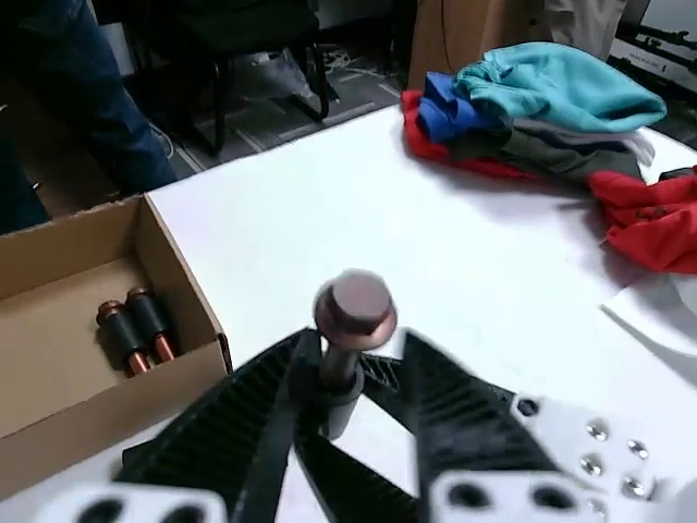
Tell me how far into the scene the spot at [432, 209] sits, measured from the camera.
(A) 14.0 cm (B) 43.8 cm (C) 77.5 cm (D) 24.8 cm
(B)
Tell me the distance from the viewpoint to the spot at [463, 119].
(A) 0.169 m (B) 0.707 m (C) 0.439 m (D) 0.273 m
(C)
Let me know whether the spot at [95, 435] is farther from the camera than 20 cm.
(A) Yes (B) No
(A)
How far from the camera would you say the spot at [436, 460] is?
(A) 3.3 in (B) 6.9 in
(A)
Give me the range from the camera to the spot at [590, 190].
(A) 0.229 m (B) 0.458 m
(B)
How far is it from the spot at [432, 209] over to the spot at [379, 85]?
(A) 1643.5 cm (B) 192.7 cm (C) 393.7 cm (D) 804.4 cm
(B)
